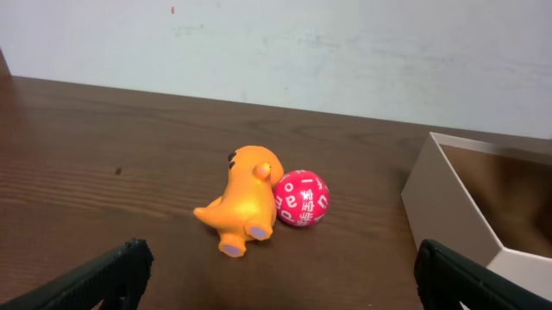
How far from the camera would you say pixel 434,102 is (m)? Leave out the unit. 0.598
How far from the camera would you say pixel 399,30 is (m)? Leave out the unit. 0.523
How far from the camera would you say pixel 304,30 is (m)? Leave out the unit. 0.527
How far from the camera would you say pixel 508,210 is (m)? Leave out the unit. 0.390
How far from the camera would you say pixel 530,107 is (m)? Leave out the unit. 0.600
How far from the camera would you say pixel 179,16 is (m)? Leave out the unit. 0.520
